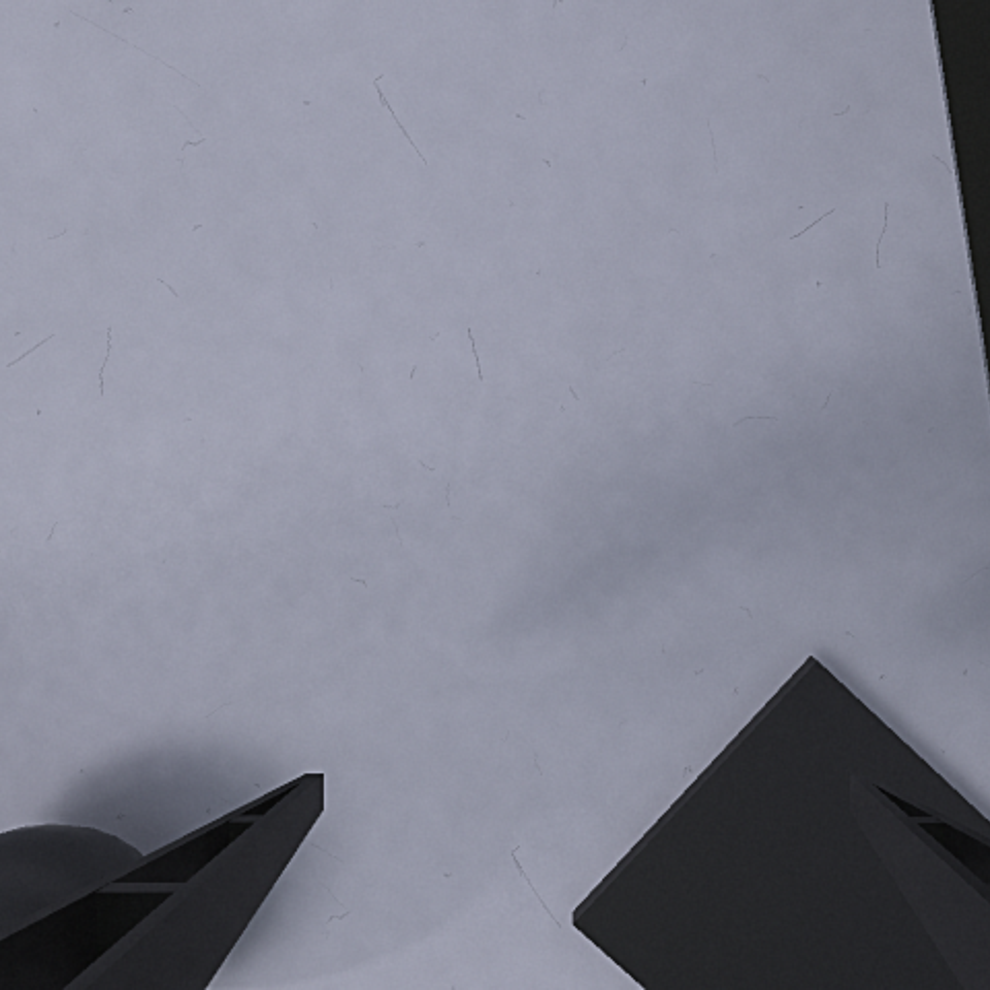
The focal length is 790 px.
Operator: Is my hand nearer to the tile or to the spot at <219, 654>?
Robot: The answer is the tile.
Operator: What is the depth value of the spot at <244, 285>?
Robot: Roughly 19.7 cm from the viewpoint.
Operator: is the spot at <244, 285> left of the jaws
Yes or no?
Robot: yes
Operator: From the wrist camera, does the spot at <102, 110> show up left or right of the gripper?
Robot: Easy: left.
